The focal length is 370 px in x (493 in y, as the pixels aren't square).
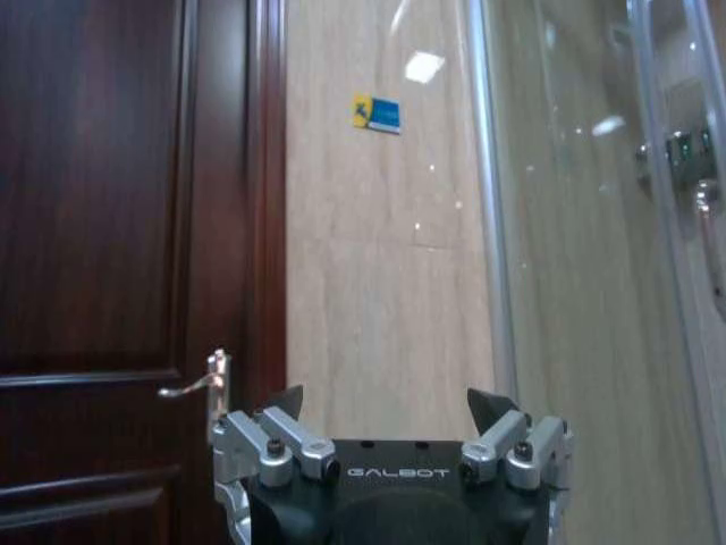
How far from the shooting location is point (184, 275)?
752mm

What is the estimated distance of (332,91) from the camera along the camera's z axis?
2.772ft

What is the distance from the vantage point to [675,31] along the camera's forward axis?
2.017ft

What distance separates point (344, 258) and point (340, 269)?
0.068 feet

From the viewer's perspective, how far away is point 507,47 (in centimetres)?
96.2

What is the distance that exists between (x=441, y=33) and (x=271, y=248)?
65.1cm

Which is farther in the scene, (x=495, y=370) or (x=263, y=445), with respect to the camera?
(x=495, y=370)

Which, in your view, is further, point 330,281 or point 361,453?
point 330,281

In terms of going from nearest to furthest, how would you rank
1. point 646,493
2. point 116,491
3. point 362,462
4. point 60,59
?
point 362,462, point 646,493, point 116,491, point 60,59

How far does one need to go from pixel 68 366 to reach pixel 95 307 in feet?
0.287

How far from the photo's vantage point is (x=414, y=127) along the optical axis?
0.912m

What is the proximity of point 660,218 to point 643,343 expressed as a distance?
0.507 feet

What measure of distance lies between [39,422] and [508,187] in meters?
1.014

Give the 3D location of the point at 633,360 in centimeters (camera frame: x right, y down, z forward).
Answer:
(44.3, 11.5, 61.9)

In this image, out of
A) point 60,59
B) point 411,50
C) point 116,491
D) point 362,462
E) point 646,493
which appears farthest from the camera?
point 411,50

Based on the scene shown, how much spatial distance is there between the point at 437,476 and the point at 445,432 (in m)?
0.731

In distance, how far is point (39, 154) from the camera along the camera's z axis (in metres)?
0.695

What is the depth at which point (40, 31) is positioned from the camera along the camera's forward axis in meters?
0.732

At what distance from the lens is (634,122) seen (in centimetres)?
64.4

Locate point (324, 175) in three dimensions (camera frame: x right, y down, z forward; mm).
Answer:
(-97, -154, 802)

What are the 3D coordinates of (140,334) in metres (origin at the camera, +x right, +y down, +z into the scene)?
(-0.442, 0.093, 0.705)

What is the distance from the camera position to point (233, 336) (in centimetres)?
76.3

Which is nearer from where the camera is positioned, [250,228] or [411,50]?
[250,228]
